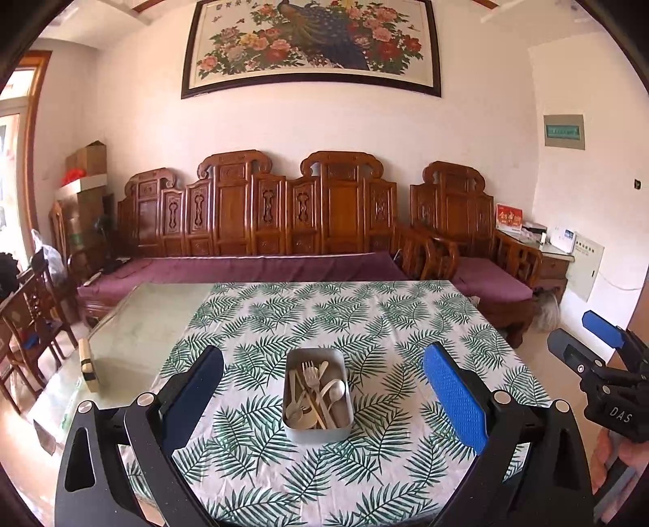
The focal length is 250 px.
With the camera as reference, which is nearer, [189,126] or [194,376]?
[194,376]

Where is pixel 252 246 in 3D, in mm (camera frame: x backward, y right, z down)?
(-1544, -456, -190)

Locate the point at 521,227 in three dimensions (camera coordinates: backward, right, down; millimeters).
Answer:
(-1505, 1579, -390)

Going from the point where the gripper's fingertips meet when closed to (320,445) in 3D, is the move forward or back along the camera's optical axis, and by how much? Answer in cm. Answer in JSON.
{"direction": "forward", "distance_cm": 23.8}

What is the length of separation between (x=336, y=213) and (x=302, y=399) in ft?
4.09

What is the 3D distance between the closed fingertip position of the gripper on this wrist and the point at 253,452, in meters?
0.37

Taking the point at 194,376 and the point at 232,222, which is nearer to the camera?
the point at 194,376

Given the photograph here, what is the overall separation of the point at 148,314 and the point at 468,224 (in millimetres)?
1906

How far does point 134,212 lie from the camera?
1.46 m

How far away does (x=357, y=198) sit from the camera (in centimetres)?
150.5

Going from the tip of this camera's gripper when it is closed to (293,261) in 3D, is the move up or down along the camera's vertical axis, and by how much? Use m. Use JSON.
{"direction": "up", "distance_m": 0.120}

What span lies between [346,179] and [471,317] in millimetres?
1119

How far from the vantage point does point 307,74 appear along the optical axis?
4.011ft

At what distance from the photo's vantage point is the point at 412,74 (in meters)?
1.20

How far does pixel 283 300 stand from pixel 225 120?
1.34 meters

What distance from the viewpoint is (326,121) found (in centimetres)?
137.9

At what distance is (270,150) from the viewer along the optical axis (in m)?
1.44

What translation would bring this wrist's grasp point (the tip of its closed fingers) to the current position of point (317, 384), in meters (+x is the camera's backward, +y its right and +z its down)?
(-0.348, -0.013, 0.187)

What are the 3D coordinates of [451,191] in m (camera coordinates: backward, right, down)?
(-1.493, 0.876, -0.586)

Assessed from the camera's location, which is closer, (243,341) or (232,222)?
(243,341)

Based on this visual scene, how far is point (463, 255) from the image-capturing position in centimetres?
157.1

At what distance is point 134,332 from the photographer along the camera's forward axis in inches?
24.10

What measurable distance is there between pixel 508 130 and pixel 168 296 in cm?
247.6

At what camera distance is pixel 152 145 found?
1.34m

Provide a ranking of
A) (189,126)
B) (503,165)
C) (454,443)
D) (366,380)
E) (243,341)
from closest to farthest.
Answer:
(454,443) → (366,380) → (243,341) → (189,126) → (503,165)

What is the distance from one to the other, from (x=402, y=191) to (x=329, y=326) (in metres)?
1.22

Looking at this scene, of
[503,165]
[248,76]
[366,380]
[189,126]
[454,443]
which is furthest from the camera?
[503,165]
